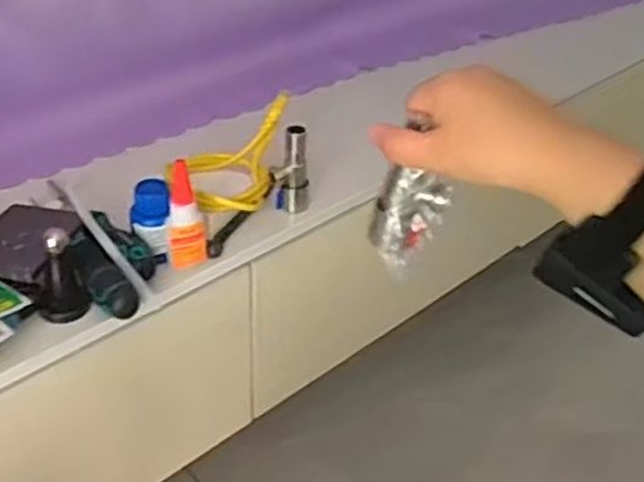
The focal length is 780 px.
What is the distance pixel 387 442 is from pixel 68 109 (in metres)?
0.641

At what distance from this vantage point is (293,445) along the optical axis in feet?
3.558

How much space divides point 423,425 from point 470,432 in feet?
0.211

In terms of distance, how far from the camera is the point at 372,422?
111.8cm

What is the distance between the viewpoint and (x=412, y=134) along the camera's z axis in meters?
0.469

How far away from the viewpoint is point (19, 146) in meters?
0.764

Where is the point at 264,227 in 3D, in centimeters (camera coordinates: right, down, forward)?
(-5.5, -1.3, 75.0)

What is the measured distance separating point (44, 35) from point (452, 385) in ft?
2.320

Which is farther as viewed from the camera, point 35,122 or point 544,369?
point 544,369

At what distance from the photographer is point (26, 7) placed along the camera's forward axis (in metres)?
0.700

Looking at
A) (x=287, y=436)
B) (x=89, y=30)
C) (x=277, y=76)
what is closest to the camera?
(x=89, y=30)

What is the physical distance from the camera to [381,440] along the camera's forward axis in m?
1.118

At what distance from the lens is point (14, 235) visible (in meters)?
0.664

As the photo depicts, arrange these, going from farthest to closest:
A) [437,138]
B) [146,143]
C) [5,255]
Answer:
[146,143], [5,255], [437,138]

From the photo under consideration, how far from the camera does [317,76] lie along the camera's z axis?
1.008m

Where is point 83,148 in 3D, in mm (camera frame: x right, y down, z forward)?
(-253, -98, 817)

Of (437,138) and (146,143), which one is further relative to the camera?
(146,143)

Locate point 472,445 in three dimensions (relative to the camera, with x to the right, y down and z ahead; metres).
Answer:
(0.209, 0.285, 1.100)

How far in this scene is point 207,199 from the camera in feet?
2.281

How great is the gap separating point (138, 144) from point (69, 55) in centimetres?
13.7

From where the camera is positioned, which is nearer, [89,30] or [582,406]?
[89,30]

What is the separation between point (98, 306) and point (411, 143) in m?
0.297

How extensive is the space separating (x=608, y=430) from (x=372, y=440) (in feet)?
1.029
